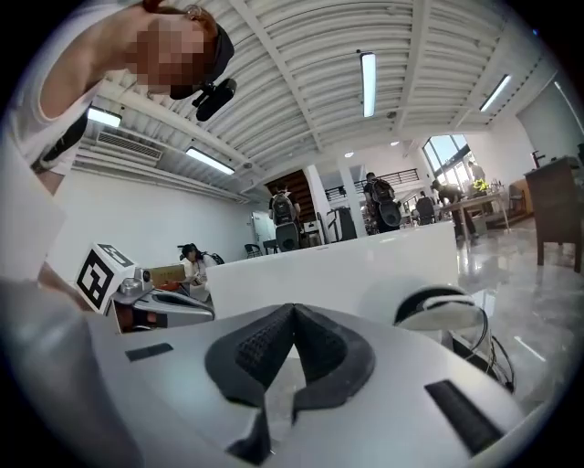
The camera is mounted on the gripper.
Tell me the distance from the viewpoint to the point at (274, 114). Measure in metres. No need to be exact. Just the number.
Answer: 1.97
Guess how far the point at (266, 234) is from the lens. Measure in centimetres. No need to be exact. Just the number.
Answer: 522
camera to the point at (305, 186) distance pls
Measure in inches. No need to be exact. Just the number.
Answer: 168
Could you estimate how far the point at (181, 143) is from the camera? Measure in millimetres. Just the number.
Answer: 1917
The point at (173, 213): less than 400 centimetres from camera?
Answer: yes
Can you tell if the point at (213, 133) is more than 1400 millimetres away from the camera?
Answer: yes
